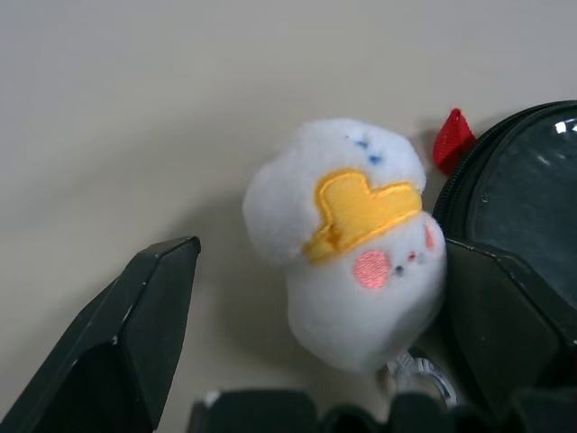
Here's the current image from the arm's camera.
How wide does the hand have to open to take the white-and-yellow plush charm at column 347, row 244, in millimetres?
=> 38 millimetres.
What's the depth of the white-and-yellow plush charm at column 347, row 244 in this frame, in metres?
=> 0.081 metres.
